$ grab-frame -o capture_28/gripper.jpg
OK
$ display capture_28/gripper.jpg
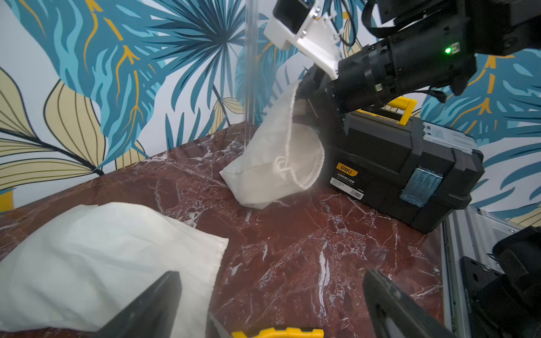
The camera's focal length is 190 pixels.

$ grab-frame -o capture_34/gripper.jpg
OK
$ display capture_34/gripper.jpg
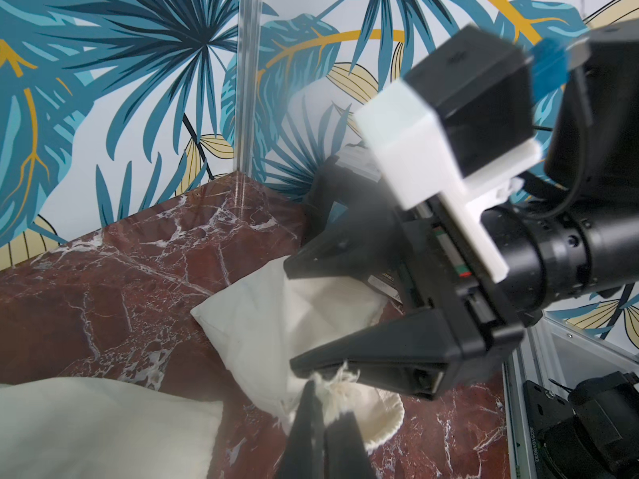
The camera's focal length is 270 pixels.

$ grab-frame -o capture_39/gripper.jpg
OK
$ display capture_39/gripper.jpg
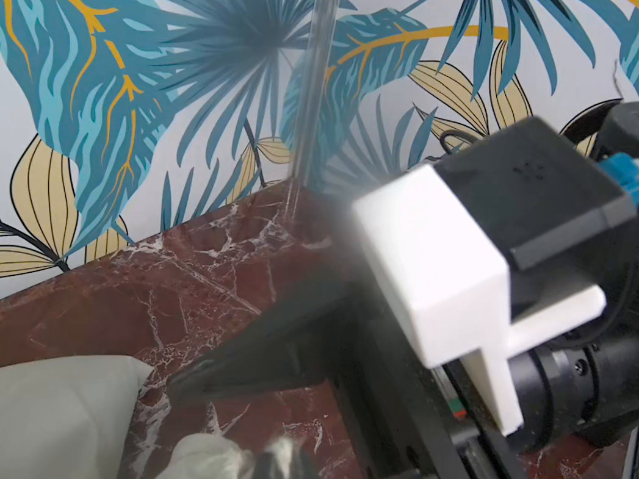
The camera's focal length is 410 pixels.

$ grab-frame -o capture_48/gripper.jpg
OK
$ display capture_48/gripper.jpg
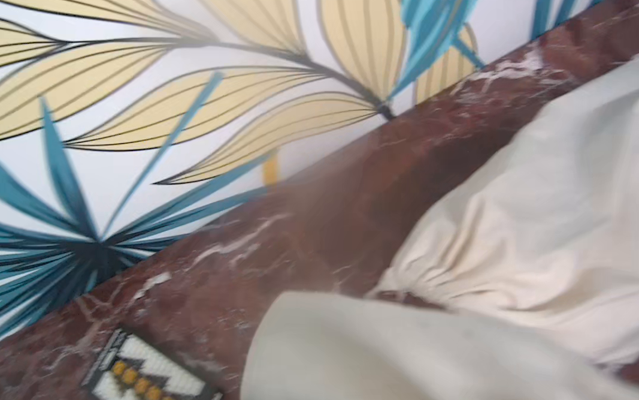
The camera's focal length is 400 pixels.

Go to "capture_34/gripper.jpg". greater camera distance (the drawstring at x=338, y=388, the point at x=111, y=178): The point at x=111, y=178
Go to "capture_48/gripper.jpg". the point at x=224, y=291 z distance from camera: 15.8 in
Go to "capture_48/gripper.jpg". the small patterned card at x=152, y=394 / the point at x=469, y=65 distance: 18.1 in
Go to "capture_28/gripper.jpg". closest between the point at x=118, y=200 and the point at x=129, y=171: The point at x=118, y=200
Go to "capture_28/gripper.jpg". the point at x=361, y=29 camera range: 20.4 in
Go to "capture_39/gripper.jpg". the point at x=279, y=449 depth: 3.5 in
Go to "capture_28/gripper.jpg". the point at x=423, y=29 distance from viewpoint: 6.8 in
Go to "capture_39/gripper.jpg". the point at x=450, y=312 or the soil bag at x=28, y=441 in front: The point at x=450, y=312
